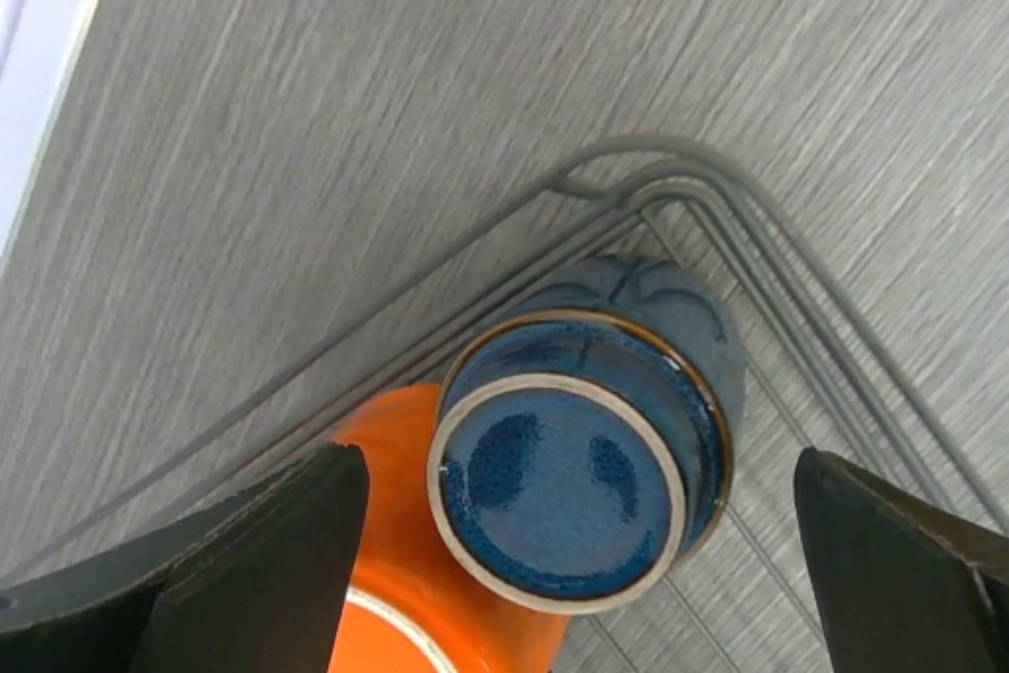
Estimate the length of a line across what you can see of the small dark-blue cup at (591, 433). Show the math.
Real span: about 5.9 cm
Edges: (441, 410), (732, 456)
Apparent span = sqrt((732 - 441)^2 + (456 - 410)^2) = 295 px
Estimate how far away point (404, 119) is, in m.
0.23
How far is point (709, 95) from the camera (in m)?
0.22
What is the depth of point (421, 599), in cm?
15.5
